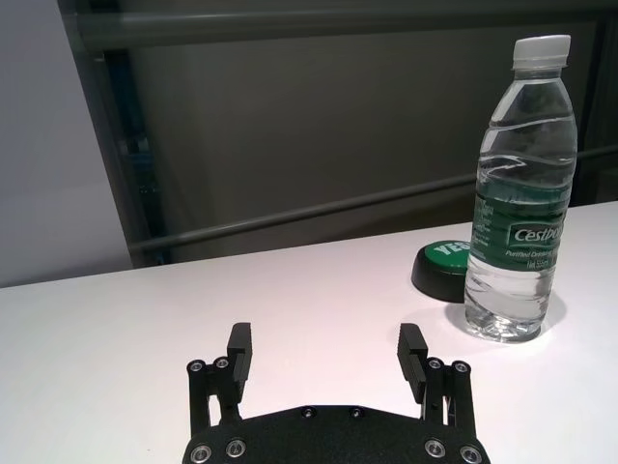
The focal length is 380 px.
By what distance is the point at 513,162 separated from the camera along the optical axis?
26.0cm

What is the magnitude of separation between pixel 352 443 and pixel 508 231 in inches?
9.08

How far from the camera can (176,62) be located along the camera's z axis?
77.8 cm

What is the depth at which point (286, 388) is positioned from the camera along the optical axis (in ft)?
0.94

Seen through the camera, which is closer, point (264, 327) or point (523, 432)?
point (523, 432)

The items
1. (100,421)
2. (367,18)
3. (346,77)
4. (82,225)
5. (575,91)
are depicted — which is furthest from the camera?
(575,91)

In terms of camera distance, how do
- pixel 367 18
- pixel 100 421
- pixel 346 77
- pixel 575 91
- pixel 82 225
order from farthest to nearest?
pixel 575 91 → pixel 346 77 → pixel 367 18 → pixel 82 225 → pixel 100 421

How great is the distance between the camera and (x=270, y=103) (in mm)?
870

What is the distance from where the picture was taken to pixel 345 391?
27.6 centimetres

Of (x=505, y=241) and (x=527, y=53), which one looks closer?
(x=527, y=53)

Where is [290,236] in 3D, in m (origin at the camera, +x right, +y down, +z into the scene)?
(-0.042, 0.014, 1.020)

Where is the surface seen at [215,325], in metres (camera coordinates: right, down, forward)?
(-0.088, 0.092, 0.370)

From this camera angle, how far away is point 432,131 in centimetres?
103.3

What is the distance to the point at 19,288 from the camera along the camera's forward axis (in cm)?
48.3

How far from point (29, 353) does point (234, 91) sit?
0.65m

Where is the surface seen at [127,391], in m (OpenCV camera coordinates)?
(-0.140, 0.126, 0.296)

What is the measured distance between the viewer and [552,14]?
84.8 cm

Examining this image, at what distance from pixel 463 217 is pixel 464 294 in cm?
92.4

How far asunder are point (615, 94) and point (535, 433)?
134.6cm

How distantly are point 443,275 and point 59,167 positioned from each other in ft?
1.56

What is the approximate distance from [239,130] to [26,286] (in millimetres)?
533

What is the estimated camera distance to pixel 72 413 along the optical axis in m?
0.28

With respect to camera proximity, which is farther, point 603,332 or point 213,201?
point 213,201
